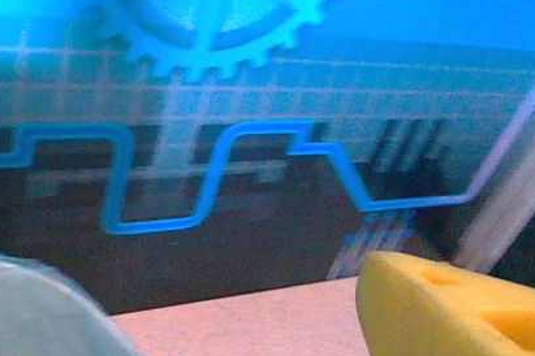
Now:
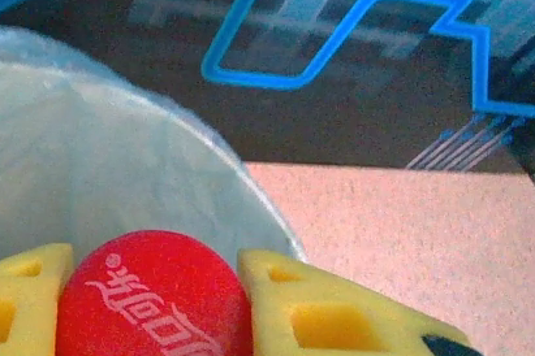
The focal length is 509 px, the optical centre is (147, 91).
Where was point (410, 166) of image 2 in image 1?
[335, 276]
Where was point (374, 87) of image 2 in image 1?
[265, 211]
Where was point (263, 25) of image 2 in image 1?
[145, 179]
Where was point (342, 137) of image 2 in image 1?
[257, 261]
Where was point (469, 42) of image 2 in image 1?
[324, 156]
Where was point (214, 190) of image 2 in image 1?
[79, 330]
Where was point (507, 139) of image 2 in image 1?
[410, 231]
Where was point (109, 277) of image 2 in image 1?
moved
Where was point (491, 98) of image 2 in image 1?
[372, 198]
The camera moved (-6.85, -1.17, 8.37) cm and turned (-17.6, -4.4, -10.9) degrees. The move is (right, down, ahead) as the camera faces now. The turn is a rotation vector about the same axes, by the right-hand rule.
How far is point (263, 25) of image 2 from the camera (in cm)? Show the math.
In image 1: (145, 179)
Lens distortion: small
Without the rotation = (145, 179) rotated by (17.6, 4.4, 10.9) degrees = (182, 24)
Parallax in x = 182 - 263 = -81 px
Pixels from centre = 182 - 147 = 35 px
Depth = (focal length · move right - pixels from centre · move ahead) / parallax = (509 · (-6.85) - 35 · 8.37) / (-81) = (-3486.65 - 292.95) / (-81) = -3779.6 / (-81) = 46.7 cm
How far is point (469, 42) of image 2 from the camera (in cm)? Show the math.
In image 1: (324, 156)
Lens distortion: small
Without the rotation = (324, 156) rotated by (17.6, 4.4, 10.9) degrees = (368, 36)
Parallax in x = 368 - 469 = -101 px
Pixels from centre = 368 - 147 = 221 px
Depth = (focal length · move right - pixels from centre · move ahead) / parallax = (509 · (-6.85) - 221 · 8.37) / (-101) = (-3486.65 - 1849.77) / (-101) = -5336.42 / (-101) = 52.8 cm
